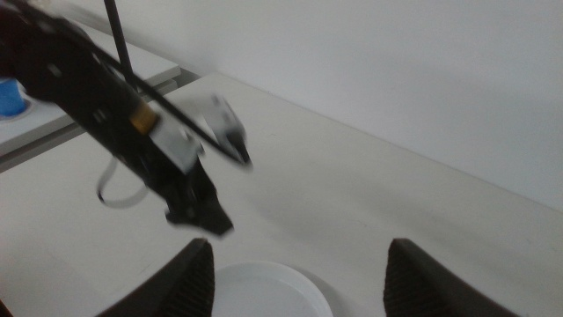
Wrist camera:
Quick check: how far is the surface at x=397, y=276 from the surface at x=161, y=140? 29.6 centimeters.
Estimate the real-world distance between the surface at x=230, y=279 and the surface at x=24, y=69. 32.6 centimeters.
Less than 93 centimeters between the lens and the surface at x=12, y=297? True or false? True.
distance camera the surface at x=274, y=106 82.3 centimeters.
Less than 19 centimeters from the camera: is that where the surface at x=24, y=69 is? True or false? False.
At what distance from the camera does the surface at x=161, y=140 appear? 36.5 centimeters.
Find the depth of the surface at x=230, y=279. 50.2 centimeters.
